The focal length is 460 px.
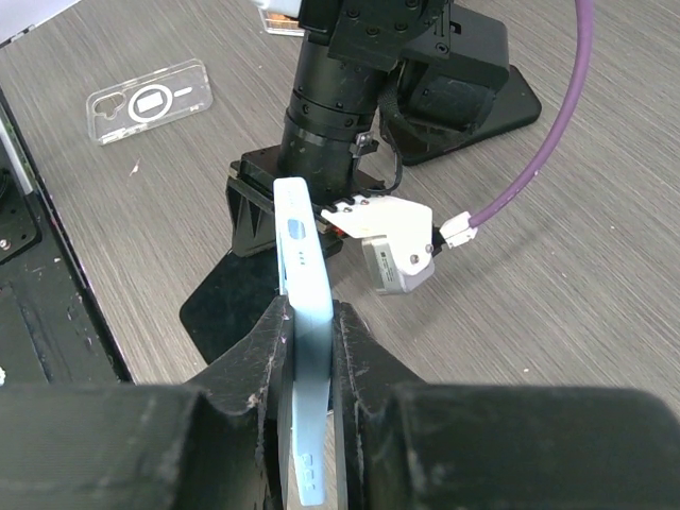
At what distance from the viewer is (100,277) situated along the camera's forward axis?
465 mm

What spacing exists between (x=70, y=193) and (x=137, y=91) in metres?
0.15

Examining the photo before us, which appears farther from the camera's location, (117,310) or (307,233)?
(117,310)

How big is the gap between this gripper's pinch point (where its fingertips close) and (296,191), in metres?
0.04

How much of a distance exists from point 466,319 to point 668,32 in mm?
377

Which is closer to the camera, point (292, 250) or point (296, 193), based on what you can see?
point (292, 250)

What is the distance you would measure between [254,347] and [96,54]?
25.28 inches

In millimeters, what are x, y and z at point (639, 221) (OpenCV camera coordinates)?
(266, -30, 416)

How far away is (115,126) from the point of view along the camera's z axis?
0.54 m

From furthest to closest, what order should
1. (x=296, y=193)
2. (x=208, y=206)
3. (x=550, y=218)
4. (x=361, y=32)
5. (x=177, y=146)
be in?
(x=177, y=146), (x=208, y=206), (x=550, y=218), (x=361, y=32), (x=296, y=193)

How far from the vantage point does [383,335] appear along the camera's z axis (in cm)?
40.7

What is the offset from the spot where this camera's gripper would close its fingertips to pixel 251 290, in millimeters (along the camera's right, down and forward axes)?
(-75, 16, 281)

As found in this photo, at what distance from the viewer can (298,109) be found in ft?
0.94

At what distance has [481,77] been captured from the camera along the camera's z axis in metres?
0.27

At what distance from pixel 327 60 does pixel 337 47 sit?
33 mm

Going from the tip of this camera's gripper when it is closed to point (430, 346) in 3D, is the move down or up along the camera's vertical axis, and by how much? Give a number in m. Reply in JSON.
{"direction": "down", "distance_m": 0.062}

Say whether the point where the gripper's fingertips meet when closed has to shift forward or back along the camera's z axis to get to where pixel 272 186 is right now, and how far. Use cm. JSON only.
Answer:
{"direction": "forward", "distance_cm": 16.5}

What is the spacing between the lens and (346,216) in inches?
11.87

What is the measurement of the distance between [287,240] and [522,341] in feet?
1.02

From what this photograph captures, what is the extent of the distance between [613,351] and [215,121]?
1.491 ft

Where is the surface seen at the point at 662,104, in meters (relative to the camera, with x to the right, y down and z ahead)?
(0.314, -0.147, 0.456)

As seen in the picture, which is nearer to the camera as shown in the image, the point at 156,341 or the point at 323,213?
the point at 323,213

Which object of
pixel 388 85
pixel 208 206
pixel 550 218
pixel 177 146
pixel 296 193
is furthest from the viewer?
pixel 177 146

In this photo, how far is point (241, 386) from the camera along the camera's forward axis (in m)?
0.08

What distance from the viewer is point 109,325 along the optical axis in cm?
44.4

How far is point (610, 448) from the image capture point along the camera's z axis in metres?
0.03

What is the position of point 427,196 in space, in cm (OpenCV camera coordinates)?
(8.5, -5.8, 45.2)
